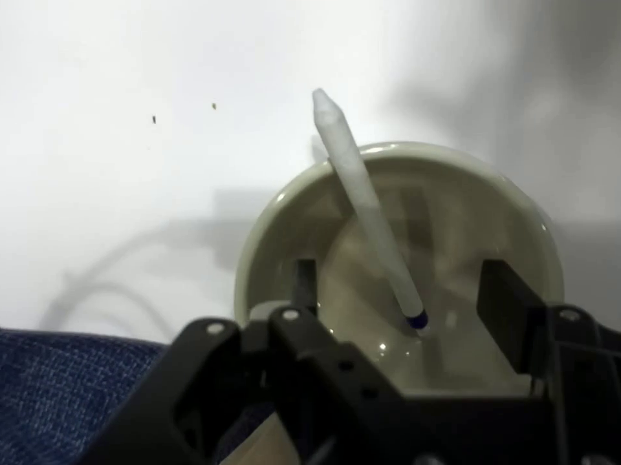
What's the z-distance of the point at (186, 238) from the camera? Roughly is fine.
248 millimetres
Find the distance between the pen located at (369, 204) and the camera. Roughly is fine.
188 millimetres
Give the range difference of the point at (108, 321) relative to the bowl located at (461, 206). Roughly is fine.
40 millimetres
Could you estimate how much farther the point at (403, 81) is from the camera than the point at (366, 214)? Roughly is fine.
36 millimetres
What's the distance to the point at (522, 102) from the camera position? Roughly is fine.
227 millimetres
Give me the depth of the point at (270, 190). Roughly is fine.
241 millimetres
